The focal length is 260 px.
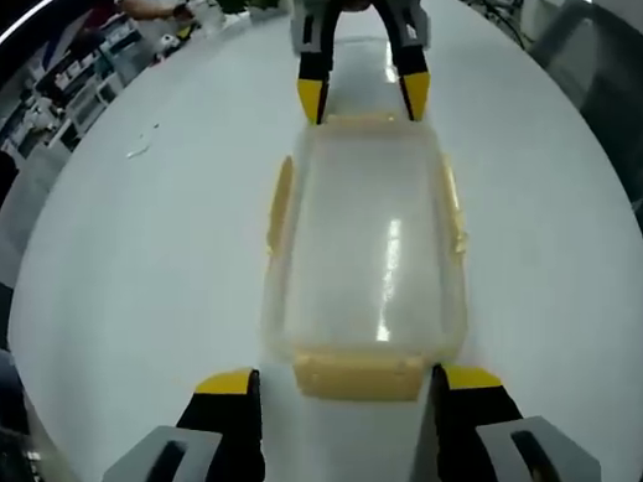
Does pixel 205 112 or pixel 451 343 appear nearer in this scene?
pixel 451 343

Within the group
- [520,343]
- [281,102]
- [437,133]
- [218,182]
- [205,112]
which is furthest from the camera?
[205,112]

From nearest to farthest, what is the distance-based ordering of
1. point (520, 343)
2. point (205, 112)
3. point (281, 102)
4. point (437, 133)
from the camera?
point (520, 343)
point (437, 133)
point (281, 102)
point (205, 112)

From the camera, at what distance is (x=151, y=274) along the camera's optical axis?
0.595 feet

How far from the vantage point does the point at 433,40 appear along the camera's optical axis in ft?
0.949

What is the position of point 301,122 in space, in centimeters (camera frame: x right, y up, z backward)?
(-2.0, 10.9, -22.4)

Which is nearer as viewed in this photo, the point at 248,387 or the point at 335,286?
the point at 248,387

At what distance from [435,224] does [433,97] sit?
0.150 meters

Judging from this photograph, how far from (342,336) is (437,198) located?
0.343 feet

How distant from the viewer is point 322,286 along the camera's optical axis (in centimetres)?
14.7

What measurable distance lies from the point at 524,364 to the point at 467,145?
0.537 ft

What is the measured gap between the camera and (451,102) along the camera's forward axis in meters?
0.204

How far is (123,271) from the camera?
192mm

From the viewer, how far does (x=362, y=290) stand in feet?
0.463

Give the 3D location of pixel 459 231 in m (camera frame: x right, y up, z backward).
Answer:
(0.075, 0.006, -0.131)

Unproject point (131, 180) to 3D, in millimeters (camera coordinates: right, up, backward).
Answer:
(-240, 76, -261)

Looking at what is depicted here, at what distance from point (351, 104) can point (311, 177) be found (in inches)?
3.83

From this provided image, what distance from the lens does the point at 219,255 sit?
0.173 m

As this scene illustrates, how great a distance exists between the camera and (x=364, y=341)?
128 millimetres

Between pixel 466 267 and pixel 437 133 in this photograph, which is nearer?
pixel 466 267

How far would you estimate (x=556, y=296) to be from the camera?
109 millimetres

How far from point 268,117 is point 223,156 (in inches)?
2.40

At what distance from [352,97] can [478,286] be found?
0.675ft
